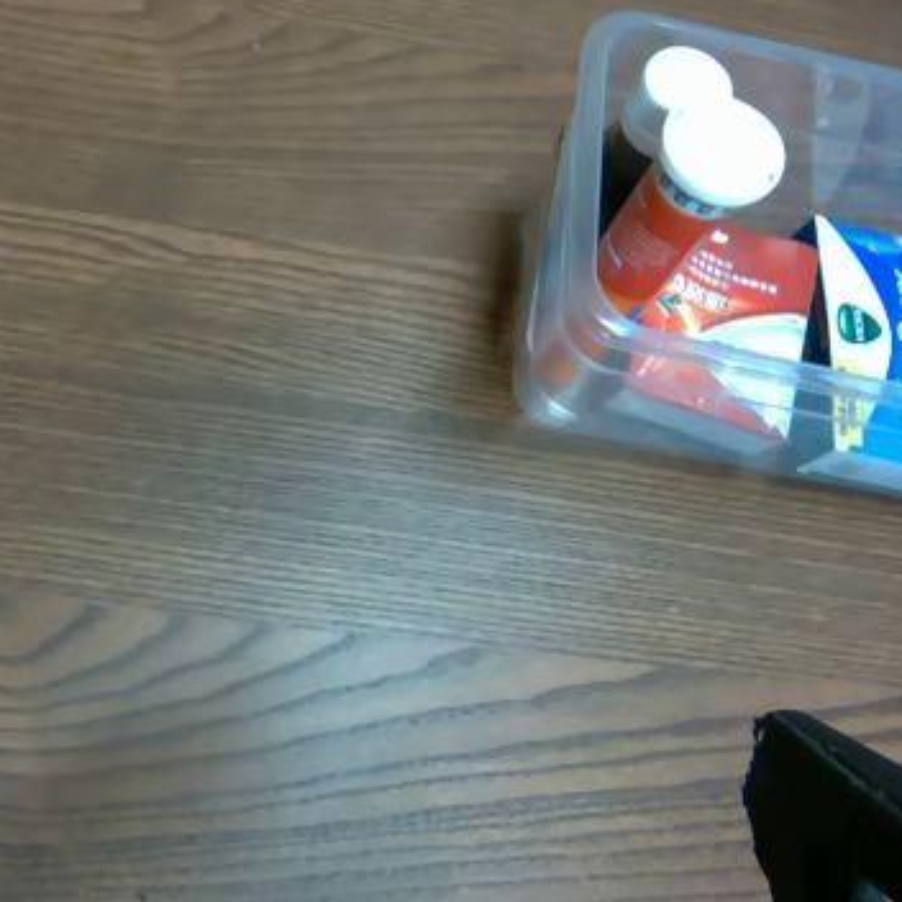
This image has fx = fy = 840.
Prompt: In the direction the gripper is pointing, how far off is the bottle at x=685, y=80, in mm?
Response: 215 mm more.

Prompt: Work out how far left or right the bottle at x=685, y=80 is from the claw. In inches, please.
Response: I'd say 4.2 in right.

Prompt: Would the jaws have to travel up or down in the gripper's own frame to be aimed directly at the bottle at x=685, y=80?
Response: Go up.

